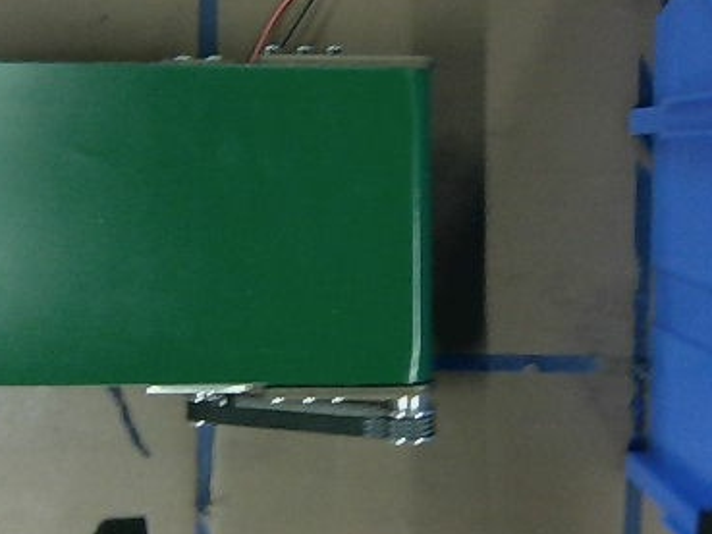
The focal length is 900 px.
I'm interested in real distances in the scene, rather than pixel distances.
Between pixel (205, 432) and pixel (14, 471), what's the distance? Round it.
10 cm.
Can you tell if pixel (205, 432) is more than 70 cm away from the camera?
No.
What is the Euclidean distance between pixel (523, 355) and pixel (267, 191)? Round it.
18 cm.
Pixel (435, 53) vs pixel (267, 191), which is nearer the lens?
Pixel (267, 191).
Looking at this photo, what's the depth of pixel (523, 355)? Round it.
49 cm.
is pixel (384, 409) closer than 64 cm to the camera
Yes.
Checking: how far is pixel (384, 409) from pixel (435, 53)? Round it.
19 cm.
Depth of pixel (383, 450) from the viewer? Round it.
50 cm.
